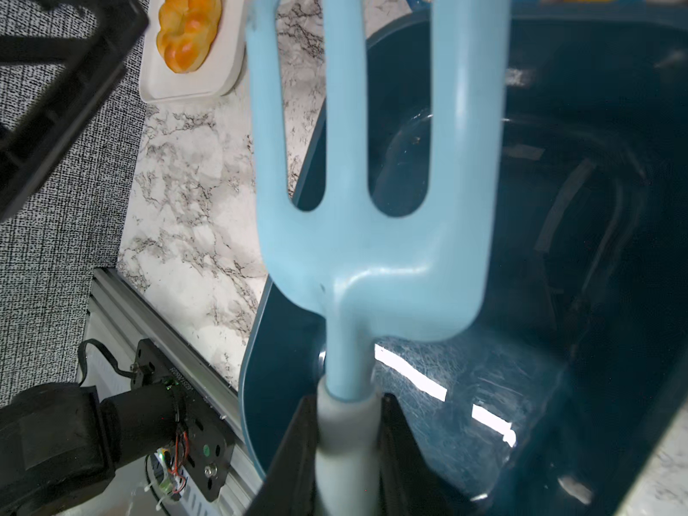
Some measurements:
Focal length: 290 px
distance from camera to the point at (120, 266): 453 mm
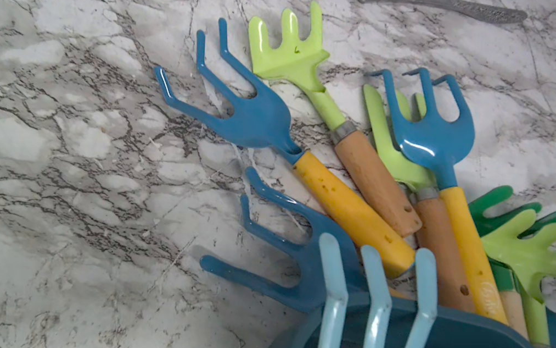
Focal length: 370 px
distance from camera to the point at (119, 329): 187 mm
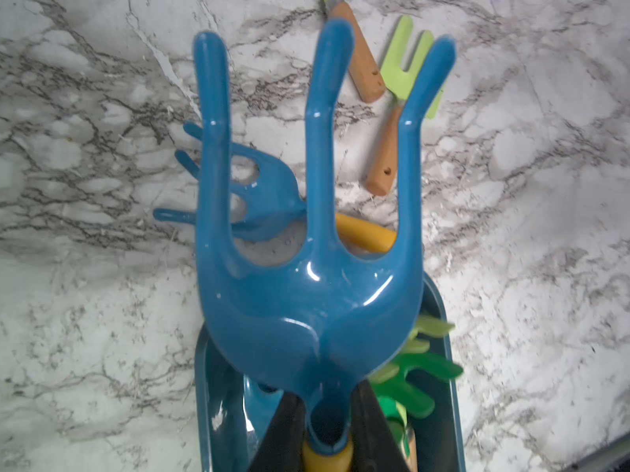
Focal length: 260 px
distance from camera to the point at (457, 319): 257 mm
